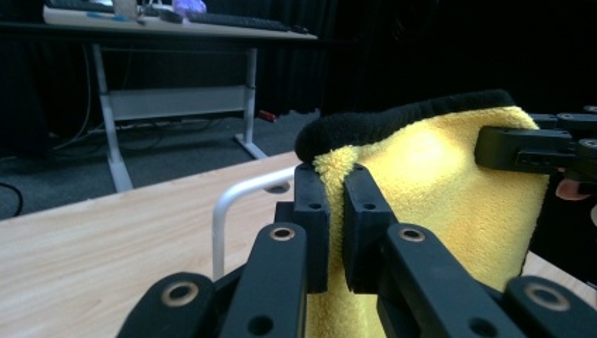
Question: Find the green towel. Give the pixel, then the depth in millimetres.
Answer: not visible

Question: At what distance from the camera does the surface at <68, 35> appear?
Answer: 806 mm

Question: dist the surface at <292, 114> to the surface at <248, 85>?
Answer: 801 mm

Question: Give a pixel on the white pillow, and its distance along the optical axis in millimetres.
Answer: no white pillow visible

